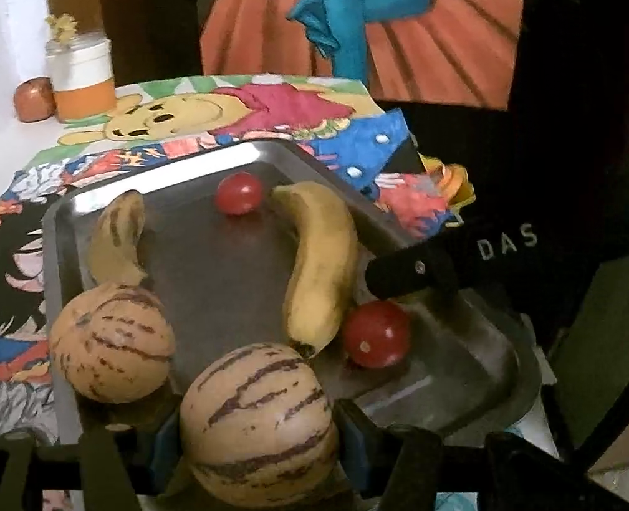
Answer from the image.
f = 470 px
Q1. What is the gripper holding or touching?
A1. The gripper has a striped, pale yellow melon-like fruit between its jaws.

Q2. Depth to the striped melon located at x=111, y=341, please. Answer in cm. Number only.
A2. 15.6

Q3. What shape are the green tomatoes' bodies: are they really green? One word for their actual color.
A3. Red

Q4. In this picture, how far from the camera is the spot at x=260, y=31? Answer in cm. Number only.
A4. 74.5

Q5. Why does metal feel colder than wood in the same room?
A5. Metal conducts heat away from your skin faster than wood does.

Q6. Is the spot at x=86, y=478 or is the metal tray located at x=379, y=220 the farther one from the camera?
A6. metal tray located at x=379, y=220

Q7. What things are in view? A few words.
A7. Metal tray, bananas, tomatoes, striped fruits, jar, colorful cloth, gripper

